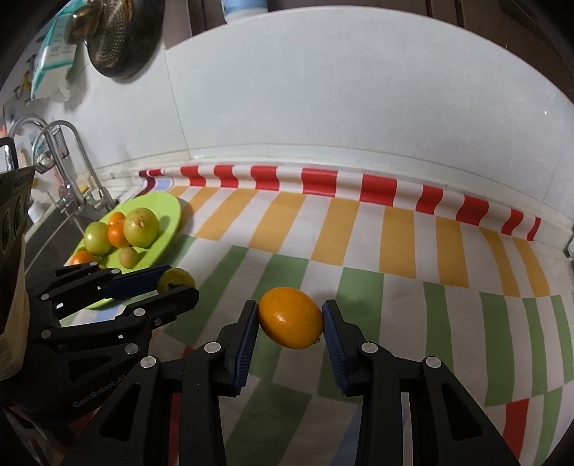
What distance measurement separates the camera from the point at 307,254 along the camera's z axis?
0.704ft

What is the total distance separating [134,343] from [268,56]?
0.30m

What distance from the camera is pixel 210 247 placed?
0.23 metres

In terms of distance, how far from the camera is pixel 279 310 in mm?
109

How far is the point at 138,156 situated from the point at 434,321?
563 mm

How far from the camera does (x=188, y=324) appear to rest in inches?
6.64

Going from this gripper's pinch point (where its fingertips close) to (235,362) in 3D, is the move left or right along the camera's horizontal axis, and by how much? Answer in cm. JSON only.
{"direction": "left", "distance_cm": 2.1}

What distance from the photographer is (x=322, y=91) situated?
0.680ft

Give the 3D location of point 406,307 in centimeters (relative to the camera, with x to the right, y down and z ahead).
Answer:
(9.7, 5.1, 16.2)

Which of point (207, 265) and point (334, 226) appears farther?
point (334, 226)

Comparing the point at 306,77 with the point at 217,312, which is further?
the point at 306,77

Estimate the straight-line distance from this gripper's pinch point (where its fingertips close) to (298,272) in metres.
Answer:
0.07

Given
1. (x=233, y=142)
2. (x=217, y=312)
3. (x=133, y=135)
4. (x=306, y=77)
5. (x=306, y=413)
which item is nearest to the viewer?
(x=306, y=413)

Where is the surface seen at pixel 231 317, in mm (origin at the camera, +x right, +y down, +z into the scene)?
(-49, 59, 172)

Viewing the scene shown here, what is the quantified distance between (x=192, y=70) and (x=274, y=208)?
0.24 m

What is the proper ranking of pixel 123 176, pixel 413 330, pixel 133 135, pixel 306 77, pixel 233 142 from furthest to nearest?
pixel 123 176, pixel 133 135, pixel 233 142, pixel 306 77, pixel 413 330

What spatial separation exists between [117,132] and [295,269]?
0.50 m

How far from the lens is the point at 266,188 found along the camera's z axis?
30.5 cm

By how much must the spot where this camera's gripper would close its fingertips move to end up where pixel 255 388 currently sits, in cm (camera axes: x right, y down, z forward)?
(-2.5, 6.3, 0.1)

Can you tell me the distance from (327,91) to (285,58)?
0.07m

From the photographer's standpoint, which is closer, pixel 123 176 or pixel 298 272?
pixel 298 272

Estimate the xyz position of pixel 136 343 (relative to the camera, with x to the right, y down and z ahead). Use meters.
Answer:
(-0.075, 0.047, 0.080)

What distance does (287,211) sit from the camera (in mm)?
266

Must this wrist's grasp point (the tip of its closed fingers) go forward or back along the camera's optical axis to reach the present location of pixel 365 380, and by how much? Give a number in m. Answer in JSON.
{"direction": "back", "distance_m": 0.065}

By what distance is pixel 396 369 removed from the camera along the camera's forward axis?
63 millimetres

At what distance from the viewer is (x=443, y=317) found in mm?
149

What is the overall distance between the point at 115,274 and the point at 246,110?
248mm
